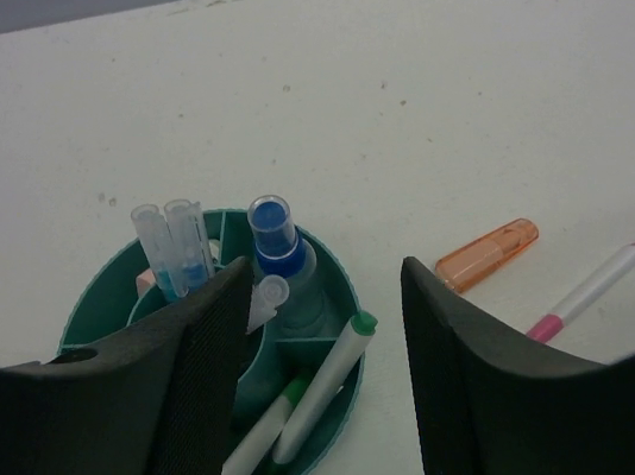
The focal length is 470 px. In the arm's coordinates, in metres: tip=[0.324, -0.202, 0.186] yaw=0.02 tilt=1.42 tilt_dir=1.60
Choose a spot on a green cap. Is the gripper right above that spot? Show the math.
Green cap: pixel (365, 322)
Where the gripper would land: (334, 357)
Error right in the image: about 0.014 m
Error up in the image: about 0.012 m
Image right, in the arm's axes = (cos(yaw), sin(yaw)) = (cos(0.02), sin(0.02)) = (1.000, 0.020)
Image up, in the arm's axes = (-sin(yaw), cos(yaw)) = (-0.020, 1.000)
Move = error right * image right + error up * image up = 0.014 * (1.000, 0.020) + 0.012 * (-0.020, 1.000) = (0.014, 0.012) m
Goal = tip + move = (0.324, -0.202) + (0.014, 0.012) = (0.338, -0.190) m
Distance to move = sqrt(0.014^2 + 0.012^2) = 0.018 m
Lined up (within 0.02 m)? 0.018 < 0.02, so yes
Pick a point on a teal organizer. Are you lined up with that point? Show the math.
Teal organizer: pixel (108, 306)
Where the gripper would land: (334, 357)
Error right in the image: about -0.125 m
Error up in the image: about 0.036 m
Image right, in the arm's axes = (cos(yaw), sin(yaw)) = (cos(0.02), sin(0.02)) = (1.000, 0.020)
Image up, in the arm's axes = (-sin(yaw), cos(yaw)) = (-0.020, 1.000)
Move = error right * image right + error up * image up = -0.125 * (1.000, 0.020) + 0.036 * (-0.020, 1.000) = (-0.126, 0.033) m
Goal = tip + move = (0.324, -0.202) + (-0.126, 0.033) = (0.198, -0.169) m
Distance to move = sqrt((-0.126)^2 + 0.033^2) = 0.130 m
Lined up (within 0.02 m)? 0.130 >= 0.02, so no
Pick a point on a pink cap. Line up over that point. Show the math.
Pink cap: pixel (549, 325)
Where the gripper would land: (334, 357)
Error right in the image: about 0.138 m
Error up in the image: about 0.044 m
Image right, in the arm's axes = (cos(yaw), sin(yaw)) = (cos(0.02), sin(0.02)) = (1.000, 0.020)
Image up, in the arm's axes = (-sin(yaw), cos(yaw)) = (-0.020, 1.000)
Move = error right * image right + error up * image up = 0.138 * (1.000, 0.020) + 0.044 * (-0.020, 1.000) = (0.137, 0.047) m
Goal = tip + move = (0.324, -0.202) + (0.137, 0.047) = (0.461, -0.155) m
Distance to move = sqrt(0.137^2 + 0.047^2) = 0.145 m
Already lined up (within 0.02 m)? 0.145 >= 0.02, so no
